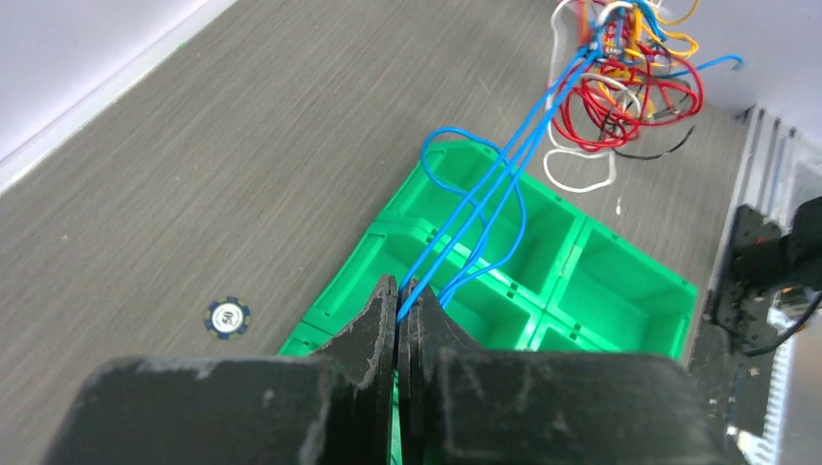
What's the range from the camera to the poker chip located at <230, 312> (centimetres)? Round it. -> 40 centimetres
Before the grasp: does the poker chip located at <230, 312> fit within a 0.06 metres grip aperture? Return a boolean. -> True
